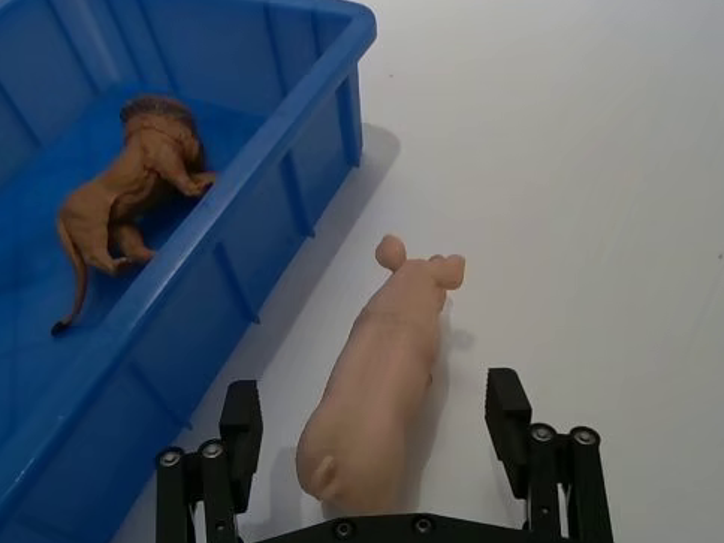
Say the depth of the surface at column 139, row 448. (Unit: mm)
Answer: Roughly 191 mm from the viewpoint.
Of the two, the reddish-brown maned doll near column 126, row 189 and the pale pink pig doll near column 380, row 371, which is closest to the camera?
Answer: The pale pink pig doll is closest.
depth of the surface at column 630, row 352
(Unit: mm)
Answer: I'd say 222 mm.
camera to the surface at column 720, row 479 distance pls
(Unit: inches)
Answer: Roughly 7.7 in.
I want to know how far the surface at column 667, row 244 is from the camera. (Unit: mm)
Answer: 249 mm, roughly.
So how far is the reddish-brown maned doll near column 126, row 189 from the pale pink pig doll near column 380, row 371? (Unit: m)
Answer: The distance is about 0.143 m.
